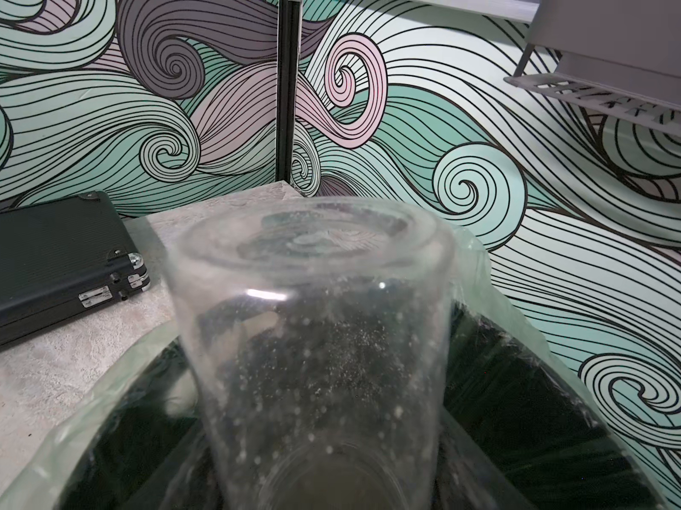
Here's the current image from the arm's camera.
The spot at pixel column 549, row 163 appears at a camera distance of 13.8 inches.
When the spot at pixel column 183, row 268 and the spot at pixel column 404, row 150 are compared by camera distance, the farther is the spot at pixel column 404, row 150.
The spot at pixel column 516, row 253 appears at a camera distance of 16.0 inches.
Between the spot at pixel column 604, row 326 and the spot at pixel column 224, row 48, the one that lies farther from the camera is the spot at pixel column 224, row 48.
As the crow flies, the spot at pixel column 183, row 268 to the spot at pixel column 224, row 48 is 22.6 inches.
Measured from the camera, the spot at pixel column 451, row 446 is 3.0 inches away.
The spot at pixel column 604, row 326 and the spot at pixel column 451, row 446 sit about 15.6 inches from each other.
